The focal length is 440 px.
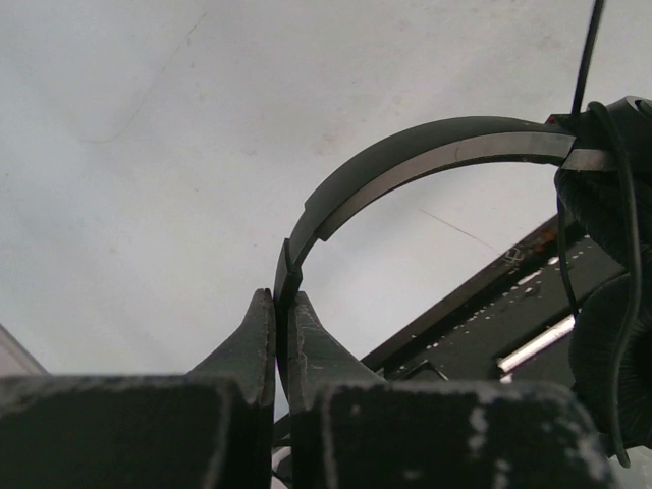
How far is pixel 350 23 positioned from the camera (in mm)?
339

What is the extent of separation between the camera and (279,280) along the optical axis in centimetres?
13.1

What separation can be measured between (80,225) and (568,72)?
0.437m

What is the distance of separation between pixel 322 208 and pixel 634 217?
0.078 m

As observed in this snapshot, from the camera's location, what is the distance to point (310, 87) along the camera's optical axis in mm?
354

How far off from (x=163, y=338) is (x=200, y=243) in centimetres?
11.0

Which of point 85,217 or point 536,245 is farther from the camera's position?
point 85,217

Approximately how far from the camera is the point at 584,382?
17.8cm

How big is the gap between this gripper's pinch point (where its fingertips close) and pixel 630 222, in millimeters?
99

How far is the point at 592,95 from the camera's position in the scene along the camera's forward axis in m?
0.334

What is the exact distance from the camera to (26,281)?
43.3 centimetres

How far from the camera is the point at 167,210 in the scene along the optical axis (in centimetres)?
39.5

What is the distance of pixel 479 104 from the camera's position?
34.4cm

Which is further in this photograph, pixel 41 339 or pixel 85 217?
pixel 41 339

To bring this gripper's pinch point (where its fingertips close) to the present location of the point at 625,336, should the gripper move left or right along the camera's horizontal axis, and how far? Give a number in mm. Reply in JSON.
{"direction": "right", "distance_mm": 114}

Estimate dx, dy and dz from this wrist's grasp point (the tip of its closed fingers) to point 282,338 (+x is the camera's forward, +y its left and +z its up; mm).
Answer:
(-39, -3, -6)

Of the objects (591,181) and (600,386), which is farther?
(600,386)

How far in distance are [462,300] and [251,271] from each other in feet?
0.614

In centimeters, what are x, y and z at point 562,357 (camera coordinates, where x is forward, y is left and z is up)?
(38.1, -19.7, -9.4)

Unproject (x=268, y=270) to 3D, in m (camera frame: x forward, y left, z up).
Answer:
(0.398, 0.053, -0.024)

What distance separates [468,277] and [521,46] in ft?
0.594

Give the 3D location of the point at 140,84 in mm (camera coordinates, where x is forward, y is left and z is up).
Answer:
(369, 163, 140)

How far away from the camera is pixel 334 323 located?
404 millimetres

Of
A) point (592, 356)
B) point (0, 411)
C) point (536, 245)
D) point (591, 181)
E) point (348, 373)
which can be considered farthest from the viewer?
point (536, 245)

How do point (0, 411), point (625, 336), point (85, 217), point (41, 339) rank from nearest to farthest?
point (0, 411) → point (625, 336) → point (85, 217) → point (41, 339)

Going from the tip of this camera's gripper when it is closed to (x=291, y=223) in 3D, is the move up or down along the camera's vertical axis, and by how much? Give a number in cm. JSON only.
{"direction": "up", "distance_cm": 3.6}

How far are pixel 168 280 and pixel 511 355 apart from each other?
318mm
